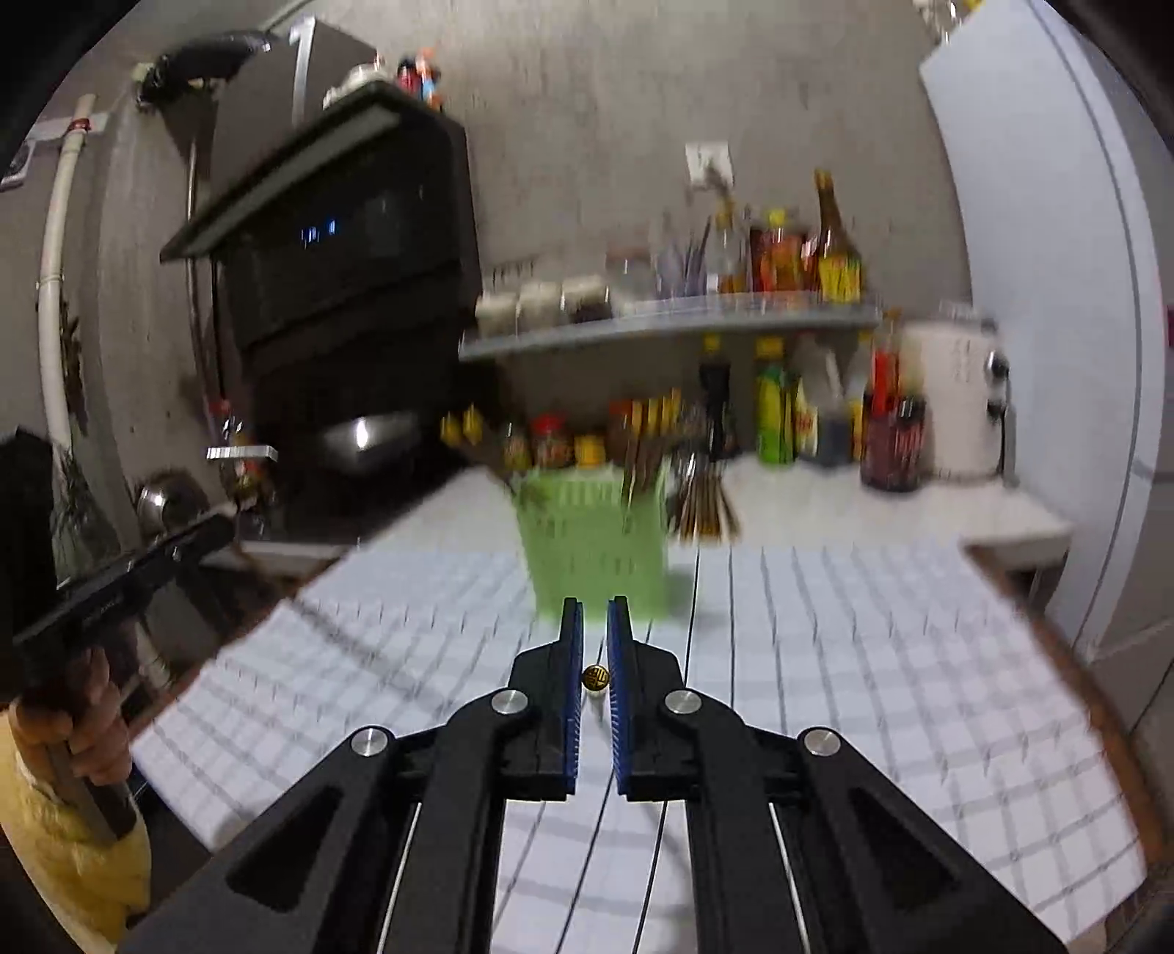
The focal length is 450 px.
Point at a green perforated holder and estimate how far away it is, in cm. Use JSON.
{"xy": [593, 548], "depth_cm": 41.6}
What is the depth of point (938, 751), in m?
0.213
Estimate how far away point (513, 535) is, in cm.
68.1
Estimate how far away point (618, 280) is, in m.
0.757
